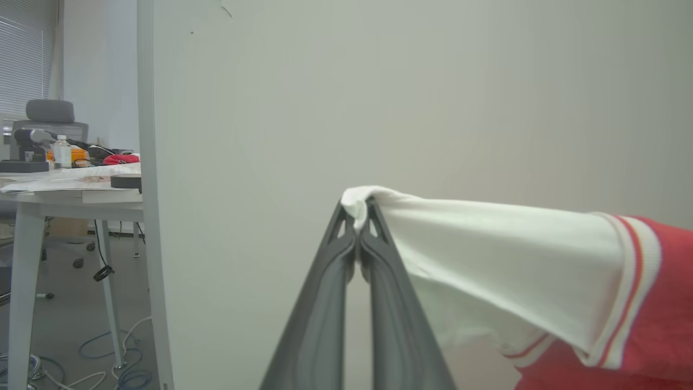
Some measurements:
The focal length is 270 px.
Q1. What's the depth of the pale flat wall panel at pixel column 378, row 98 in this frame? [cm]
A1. 34.5 centimetres from the camera.

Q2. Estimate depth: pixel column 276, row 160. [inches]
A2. Roughly 14.5 inches.

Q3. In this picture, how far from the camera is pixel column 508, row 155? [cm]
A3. Looks like 33.9 centimetres.

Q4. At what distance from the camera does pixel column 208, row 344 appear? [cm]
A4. Its depth is about 41.3 centimetres.

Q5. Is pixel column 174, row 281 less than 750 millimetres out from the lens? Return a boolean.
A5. true

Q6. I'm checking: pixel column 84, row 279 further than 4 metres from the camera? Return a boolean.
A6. false

